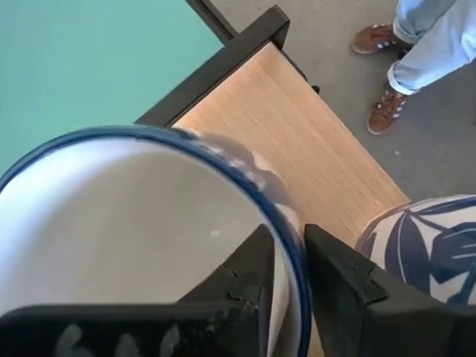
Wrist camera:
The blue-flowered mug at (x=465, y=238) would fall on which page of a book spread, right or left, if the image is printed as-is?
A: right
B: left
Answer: A
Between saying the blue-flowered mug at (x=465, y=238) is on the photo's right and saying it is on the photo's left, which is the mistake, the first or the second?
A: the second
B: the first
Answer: A
